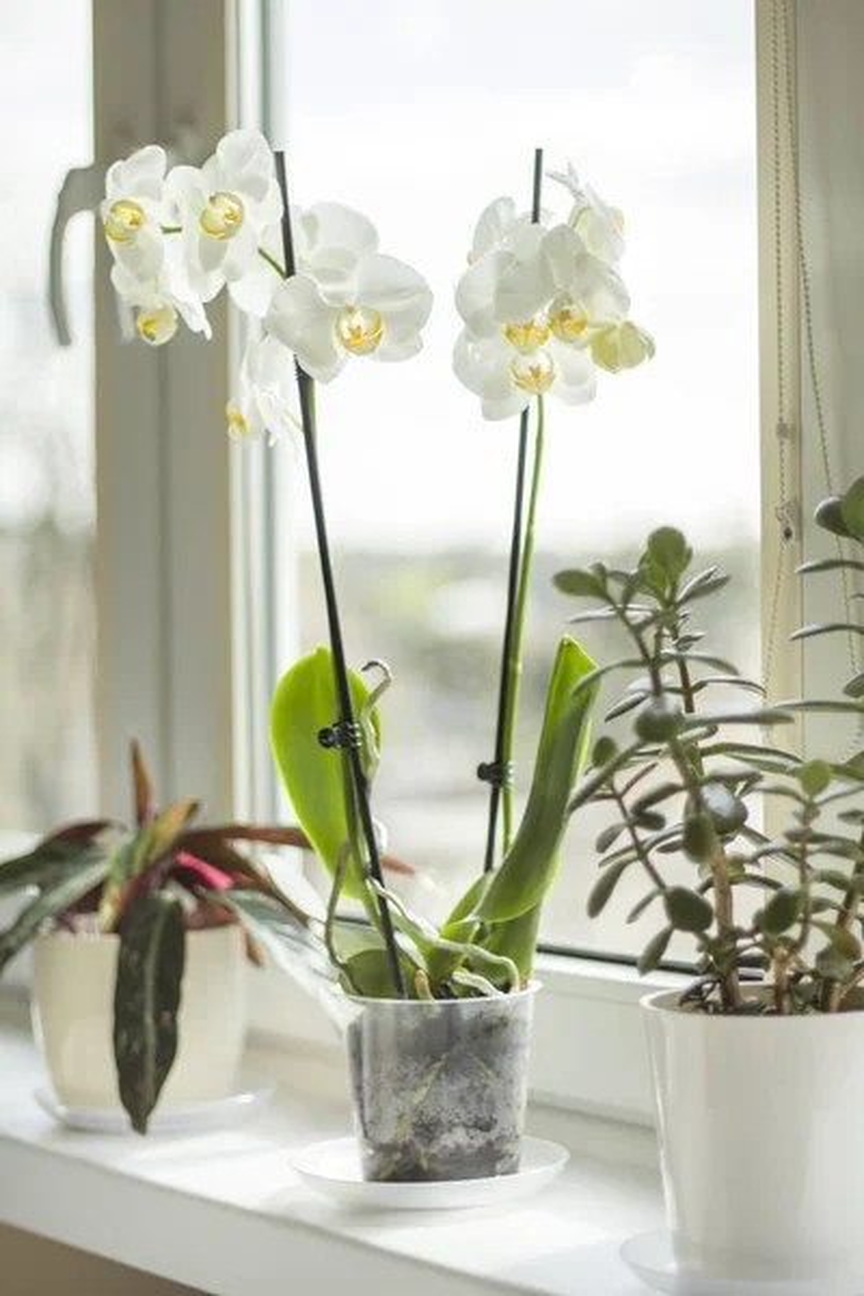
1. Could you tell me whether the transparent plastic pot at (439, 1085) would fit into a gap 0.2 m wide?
yep
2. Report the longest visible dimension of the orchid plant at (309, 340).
roughly 0.53 m
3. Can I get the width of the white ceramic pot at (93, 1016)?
roughly 0.15 m
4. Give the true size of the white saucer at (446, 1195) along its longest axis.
roughly 0.16 m
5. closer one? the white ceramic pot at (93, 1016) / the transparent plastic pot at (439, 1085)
the transparent plastic pot
